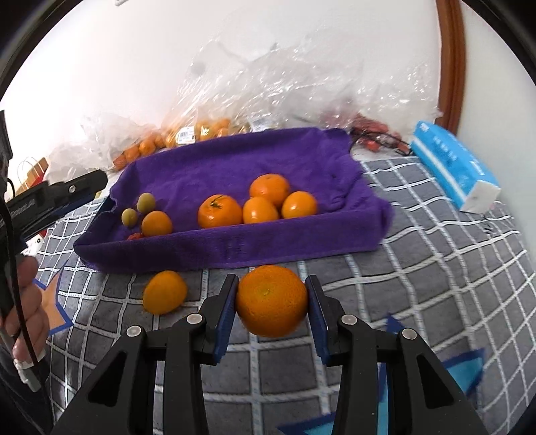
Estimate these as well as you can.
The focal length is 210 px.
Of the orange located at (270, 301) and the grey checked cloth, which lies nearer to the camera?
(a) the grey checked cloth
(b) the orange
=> (b) the orange
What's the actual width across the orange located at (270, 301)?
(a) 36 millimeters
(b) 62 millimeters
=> (a) 36 millimeters
